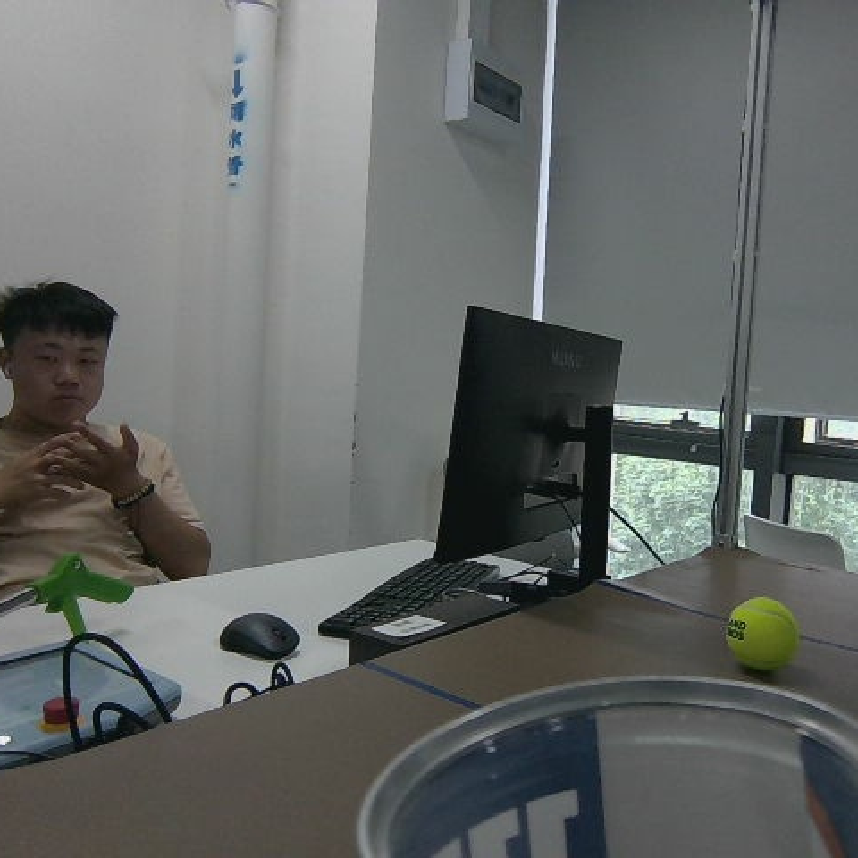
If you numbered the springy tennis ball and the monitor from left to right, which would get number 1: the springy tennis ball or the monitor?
the monitor
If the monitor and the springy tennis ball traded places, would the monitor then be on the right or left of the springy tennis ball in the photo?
right
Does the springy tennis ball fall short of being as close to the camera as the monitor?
no
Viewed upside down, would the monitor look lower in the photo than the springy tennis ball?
yes
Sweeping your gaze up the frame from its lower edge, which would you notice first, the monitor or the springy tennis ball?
the springy tennis ball
